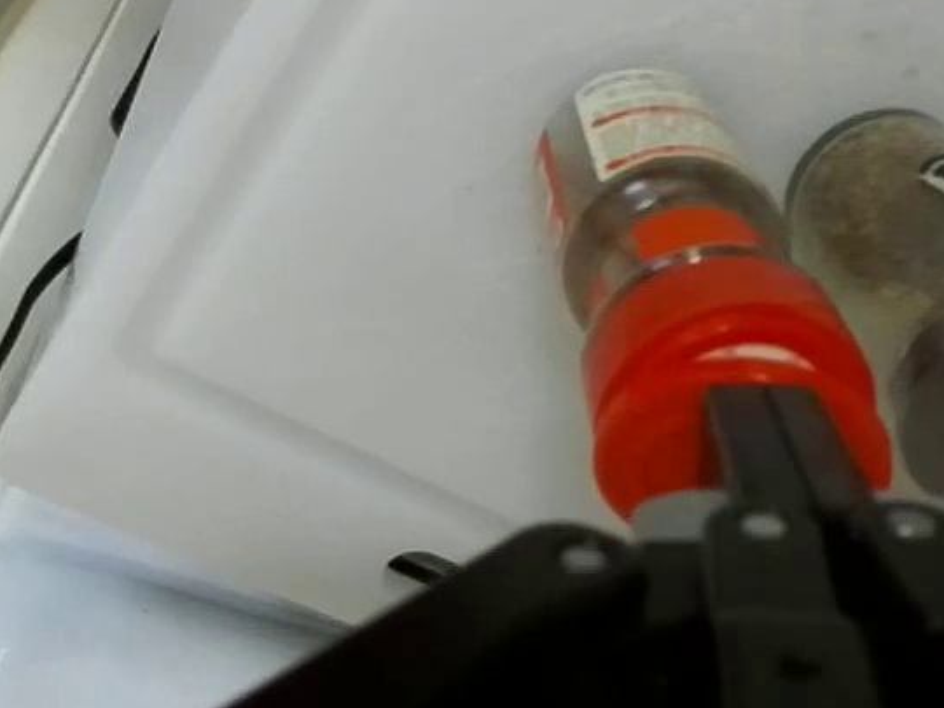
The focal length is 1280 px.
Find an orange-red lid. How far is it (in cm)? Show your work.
Pixel: (728, 320)
Endpoints: (588, 397), (866, 363)
Size in the image = sqrt((866 - 588)^2 + (397 - 363)^2) = 280 px
True size: about 3.8 cm
Distance = focal length * true size / size in the image = 1280 * 3.8 / 280 = 17.4 cm
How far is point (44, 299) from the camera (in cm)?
59.9
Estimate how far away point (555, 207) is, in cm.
24.1
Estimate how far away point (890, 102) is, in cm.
28.8
